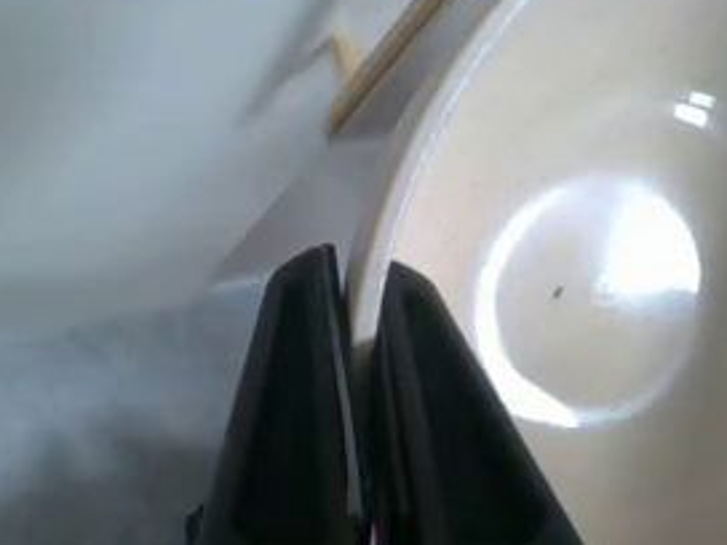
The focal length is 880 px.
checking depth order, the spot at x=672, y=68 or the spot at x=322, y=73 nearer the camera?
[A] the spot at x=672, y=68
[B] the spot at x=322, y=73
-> A
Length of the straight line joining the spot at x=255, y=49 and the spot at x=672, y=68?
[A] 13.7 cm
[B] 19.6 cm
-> B
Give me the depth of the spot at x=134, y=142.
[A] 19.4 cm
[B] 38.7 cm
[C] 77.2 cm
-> B
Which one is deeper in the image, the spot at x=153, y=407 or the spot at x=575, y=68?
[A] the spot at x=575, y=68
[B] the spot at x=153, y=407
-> B
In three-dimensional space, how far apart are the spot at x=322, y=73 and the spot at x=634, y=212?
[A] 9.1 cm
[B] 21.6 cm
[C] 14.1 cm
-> B
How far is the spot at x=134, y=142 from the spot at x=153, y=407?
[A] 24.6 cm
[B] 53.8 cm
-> B
